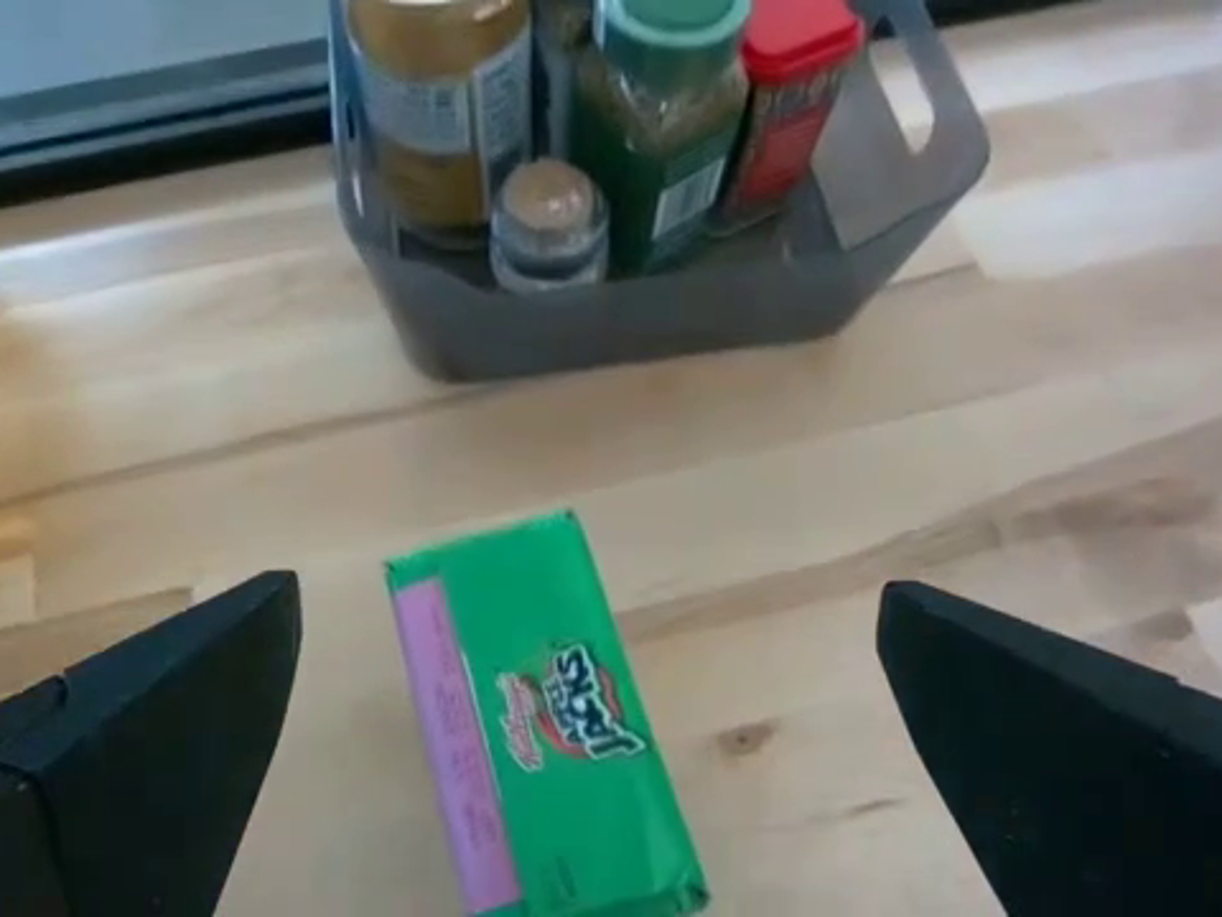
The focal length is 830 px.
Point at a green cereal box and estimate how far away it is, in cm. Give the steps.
Location: (571, 841)
Opposite edges: (432, 764), (643, 708)
Apparent size = √((643 − 432)² + (764 − 708)²) = 218 px
Physical size ≈ 3.7 cm
Distance = focal length × physical size ÷ apparent size = 830 × 3.7 ÷ 218 = 14.1 cm
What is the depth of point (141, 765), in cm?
7.1
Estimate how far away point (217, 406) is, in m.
0.307
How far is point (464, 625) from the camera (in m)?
0.147
